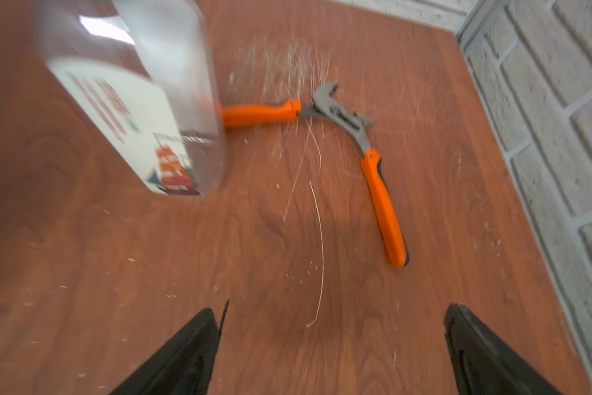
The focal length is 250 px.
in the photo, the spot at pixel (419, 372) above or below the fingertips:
below
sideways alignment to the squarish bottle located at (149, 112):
3.8 inches left
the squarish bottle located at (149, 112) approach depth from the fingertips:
2.7 inches
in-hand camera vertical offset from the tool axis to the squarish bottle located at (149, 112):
2.3 inches up
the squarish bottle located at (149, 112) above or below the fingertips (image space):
above
